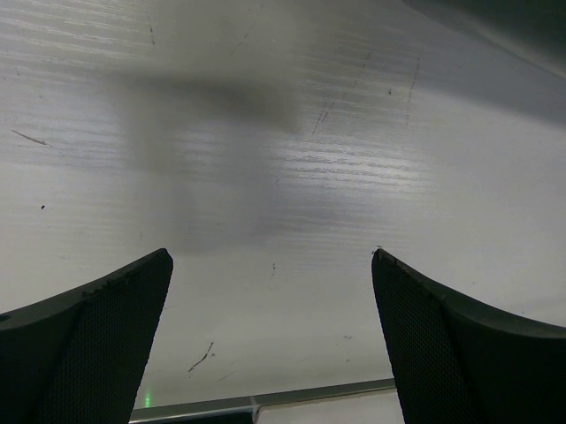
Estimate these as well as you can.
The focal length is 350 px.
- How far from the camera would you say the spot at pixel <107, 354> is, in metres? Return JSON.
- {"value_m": 0.095}
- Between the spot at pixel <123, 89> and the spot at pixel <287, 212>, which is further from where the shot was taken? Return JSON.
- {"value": "spot at pixel <287, 212>"}
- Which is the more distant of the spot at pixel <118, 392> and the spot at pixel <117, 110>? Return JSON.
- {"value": "spot at pixel <117, 110>"}
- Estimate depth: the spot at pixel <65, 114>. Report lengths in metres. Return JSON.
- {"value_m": 0.144}
